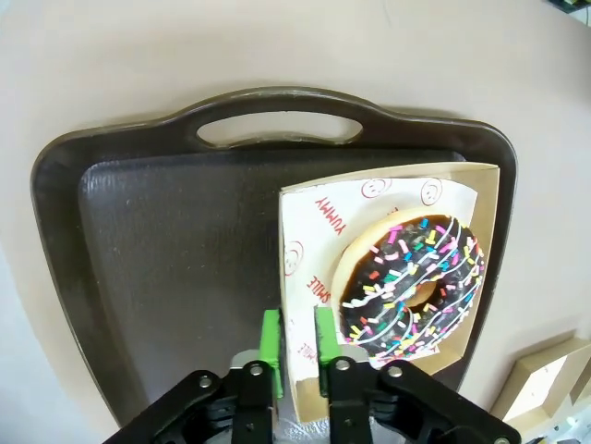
What distance is the dark-purple sprinkled donut seen at <379, 306> from the camera at?
Answer: 6.4 in
Which one's nearer, point <500, 300> or the brown tray seen at <165, 258>?
Answer: The brown tray seen at <165, 258>
distance from the dark-purple sprinkled donut seen at <379, 306> to point <358, 186>?
Answer: 2.4 in
